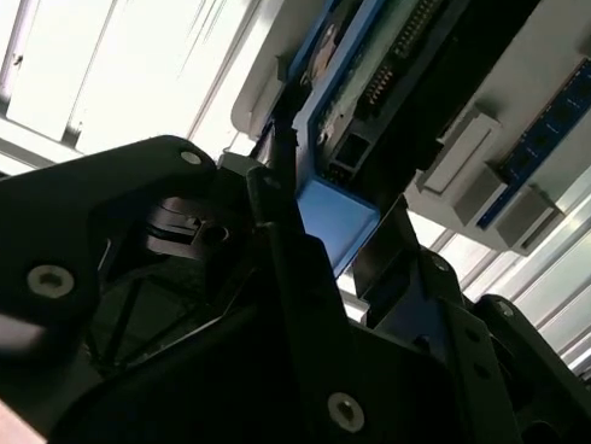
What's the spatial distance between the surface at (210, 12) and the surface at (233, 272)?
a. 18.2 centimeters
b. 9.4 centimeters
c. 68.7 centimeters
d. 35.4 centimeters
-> a
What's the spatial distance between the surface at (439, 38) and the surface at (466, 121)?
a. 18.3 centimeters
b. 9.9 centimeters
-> a
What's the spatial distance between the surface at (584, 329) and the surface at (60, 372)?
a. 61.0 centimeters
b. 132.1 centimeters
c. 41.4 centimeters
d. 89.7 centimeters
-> c
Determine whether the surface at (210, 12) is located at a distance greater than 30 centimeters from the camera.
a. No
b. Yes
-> a
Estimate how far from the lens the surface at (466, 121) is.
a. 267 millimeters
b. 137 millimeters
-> a
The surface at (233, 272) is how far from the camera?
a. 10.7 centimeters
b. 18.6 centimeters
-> a
